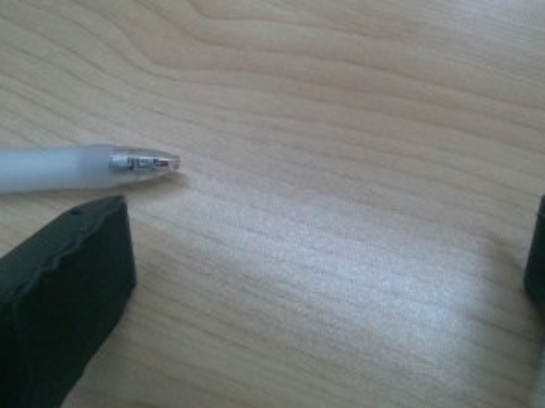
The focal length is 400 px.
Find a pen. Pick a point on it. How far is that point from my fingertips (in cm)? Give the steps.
Where the fingertips would meet: pixel (324, 209), depth ~ 11.2 cm
Pen: pixel (6, 170), depth ~ 9.9 cm
Forward = object depth - fingertip depth = 9.9 - 11.2 = -1.3 cm
Right of the fingertips ~ -8.0 cm
Down from the fingertips ~ -1.0 cm
Distance = sqrt(forward**2 + right**2 + down**2) = sqrt((-1.3)**2 + (-8.0)**2 + (-1.0)**2) = 8.2 cm
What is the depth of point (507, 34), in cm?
13.2
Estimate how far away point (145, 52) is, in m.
0.129
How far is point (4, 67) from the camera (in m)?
0.127
